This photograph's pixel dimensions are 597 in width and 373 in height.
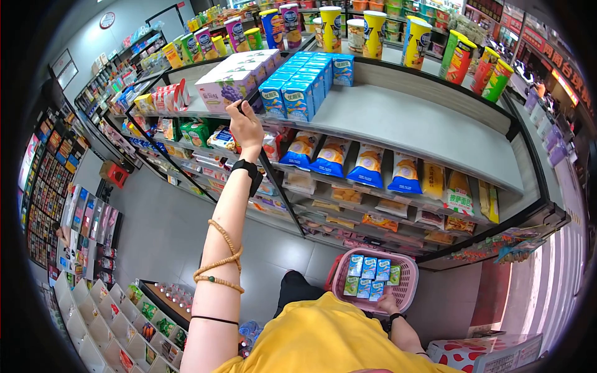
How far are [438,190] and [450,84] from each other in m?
0.394

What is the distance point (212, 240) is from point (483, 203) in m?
0.842

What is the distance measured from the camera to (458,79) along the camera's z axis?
0.429 meters

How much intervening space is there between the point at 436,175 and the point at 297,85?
51.2 centimetres

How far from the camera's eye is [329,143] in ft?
2.033

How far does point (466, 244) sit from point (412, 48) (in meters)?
1.101

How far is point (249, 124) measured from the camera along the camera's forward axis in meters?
0.427

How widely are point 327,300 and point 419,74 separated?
2.661 feet

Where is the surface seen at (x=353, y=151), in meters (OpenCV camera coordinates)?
(0.147, -0.106, 0.635)

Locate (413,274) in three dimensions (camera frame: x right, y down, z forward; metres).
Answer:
(0.519, 0.465, 0.783)

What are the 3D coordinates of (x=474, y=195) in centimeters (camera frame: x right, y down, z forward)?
(63.4, 5.0, 53.3)

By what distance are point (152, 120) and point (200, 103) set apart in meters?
0.676

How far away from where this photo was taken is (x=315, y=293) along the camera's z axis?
0.750m

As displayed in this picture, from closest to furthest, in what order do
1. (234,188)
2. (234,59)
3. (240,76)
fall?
(234,188) < (240,76) < (234,59)

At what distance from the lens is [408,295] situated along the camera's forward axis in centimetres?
74.5

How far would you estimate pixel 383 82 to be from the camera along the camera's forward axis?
57.5 centimetres

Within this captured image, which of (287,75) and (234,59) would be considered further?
(234,59)

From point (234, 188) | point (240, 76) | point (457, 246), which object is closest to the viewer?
point (234, 188)

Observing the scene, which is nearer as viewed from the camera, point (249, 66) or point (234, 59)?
point (249, 66)

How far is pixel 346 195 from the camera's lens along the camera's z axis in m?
0.731

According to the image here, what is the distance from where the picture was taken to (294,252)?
66.98 inches

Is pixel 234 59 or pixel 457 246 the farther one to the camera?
pixel 457 246

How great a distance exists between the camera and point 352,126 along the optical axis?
48.1 cm
